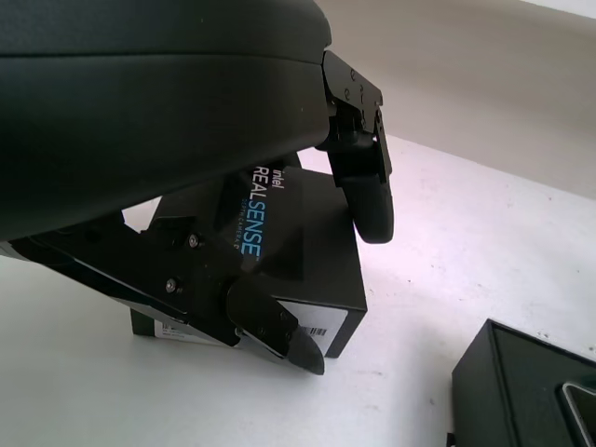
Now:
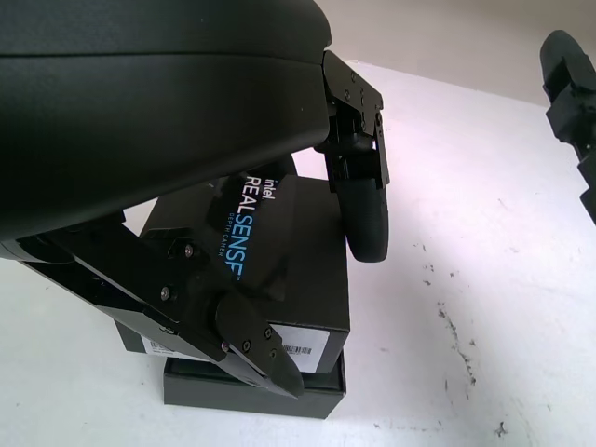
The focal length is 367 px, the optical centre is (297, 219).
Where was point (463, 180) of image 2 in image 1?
out of view
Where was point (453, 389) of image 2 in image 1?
out of view
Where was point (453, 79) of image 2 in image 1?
out of view
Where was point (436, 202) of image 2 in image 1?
out of view
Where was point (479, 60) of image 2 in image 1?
out of view
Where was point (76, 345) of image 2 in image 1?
[315, 418]
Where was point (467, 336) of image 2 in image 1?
out of view
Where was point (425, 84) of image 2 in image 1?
out of view
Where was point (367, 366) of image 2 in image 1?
out of view
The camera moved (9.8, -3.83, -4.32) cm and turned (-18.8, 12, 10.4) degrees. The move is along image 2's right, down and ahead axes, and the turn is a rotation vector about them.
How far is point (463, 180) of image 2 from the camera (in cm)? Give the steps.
In image 1: out of view, so can't triangulate
Estimated depth ≈ 36.9 cm
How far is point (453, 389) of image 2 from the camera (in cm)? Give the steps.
In image 1: out of view, so can't triangulate
Estimated depth ≈ 22.2 cm
